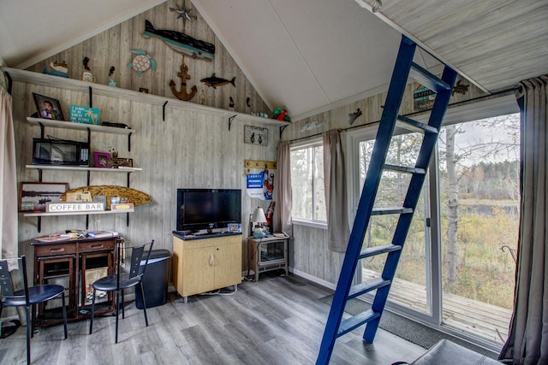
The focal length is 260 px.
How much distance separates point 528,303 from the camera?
1840mm

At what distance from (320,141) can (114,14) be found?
10.1 feet

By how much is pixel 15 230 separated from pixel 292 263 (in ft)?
11.1

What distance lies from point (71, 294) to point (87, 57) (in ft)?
8.74

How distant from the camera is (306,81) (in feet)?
11.9

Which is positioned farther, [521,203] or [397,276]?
[397,276]

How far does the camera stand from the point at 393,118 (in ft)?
4.75

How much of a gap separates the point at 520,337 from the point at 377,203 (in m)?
1.63

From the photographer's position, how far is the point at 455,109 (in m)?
2.40

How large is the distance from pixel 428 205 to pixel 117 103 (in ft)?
12.3

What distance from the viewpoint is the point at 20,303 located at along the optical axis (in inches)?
79.2

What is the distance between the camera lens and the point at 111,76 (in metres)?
3.19

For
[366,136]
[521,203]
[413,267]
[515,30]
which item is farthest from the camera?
[366,136]

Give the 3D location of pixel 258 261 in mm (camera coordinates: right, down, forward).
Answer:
(-235, 1183, 3812)

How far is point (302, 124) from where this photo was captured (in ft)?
13.5

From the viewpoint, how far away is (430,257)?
258 centimetres

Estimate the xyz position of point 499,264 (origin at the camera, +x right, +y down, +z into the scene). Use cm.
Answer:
(194, 71, 221)

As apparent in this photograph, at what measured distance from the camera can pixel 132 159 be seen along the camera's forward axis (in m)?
3.24

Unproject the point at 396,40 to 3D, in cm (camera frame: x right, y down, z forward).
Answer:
(121, -140, 253)

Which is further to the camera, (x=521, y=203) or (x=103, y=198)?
(x=103, y=198)

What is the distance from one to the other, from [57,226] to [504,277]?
14.4 feet

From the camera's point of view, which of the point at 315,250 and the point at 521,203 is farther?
the point at 315,250

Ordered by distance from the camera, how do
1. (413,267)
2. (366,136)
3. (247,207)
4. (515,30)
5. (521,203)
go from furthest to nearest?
(247,207) > (366,136) > (413,267) > (521,203) > (515,30)
